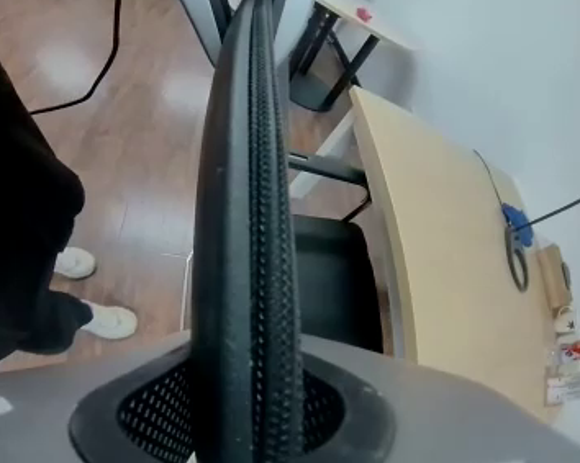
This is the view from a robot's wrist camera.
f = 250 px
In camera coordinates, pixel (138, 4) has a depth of 1.421 metres.
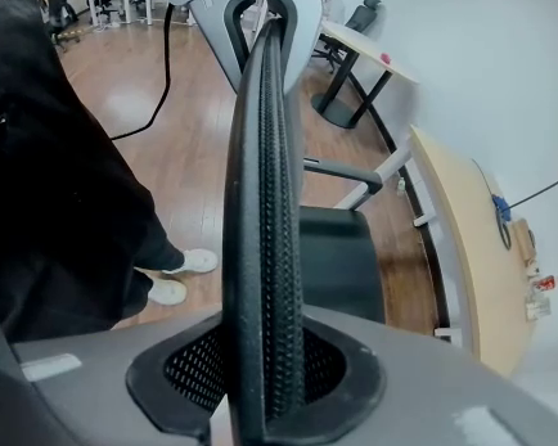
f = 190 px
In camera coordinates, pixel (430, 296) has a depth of 1.376 metres.
